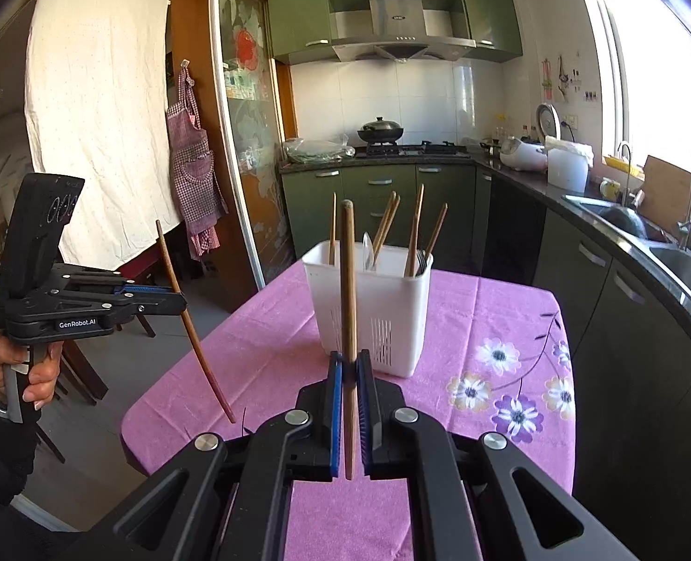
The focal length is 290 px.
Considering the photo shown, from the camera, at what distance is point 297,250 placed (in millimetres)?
2078

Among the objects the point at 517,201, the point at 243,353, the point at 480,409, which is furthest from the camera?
the point at 517,201

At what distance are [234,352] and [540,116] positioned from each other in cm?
182.9

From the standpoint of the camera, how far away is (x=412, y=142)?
205.3cm

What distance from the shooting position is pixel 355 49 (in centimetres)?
147.4

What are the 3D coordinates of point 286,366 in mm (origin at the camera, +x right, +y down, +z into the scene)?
(-87, 125, 400)

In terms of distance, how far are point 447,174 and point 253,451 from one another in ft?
6.18

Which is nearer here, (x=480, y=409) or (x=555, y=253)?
(x=480, y=409)

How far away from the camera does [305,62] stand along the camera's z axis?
69.44 inches

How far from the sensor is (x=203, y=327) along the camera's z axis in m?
1.68

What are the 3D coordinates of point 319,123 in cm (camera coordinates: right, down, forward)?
(-20.7, -125.8, 205.3)

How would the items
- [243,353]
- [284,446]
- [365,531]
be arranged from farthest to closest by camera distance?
[243,353] → [365,531] → [284,446]

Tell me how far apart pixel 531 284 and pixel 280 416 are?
124.0cm

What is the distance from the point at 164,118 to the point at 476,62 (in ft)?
7.34

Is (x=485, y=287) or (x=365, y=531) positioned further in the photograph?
(x=485, y=287)

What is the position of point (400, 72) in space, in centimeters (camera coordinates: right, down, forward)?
(42.9, -162.9, 177.4)

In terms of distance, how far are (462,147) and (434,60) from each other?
765mm

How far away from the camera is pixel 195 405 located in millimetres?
340

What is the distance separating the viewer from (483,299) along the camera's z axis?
48.5cm

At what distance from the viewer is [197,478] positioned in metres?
0.05

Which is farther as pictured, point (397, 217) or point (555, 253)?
point (397, 217)

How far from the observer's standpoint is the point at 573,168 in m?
0.87

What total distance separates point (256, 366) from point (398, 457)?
378mm
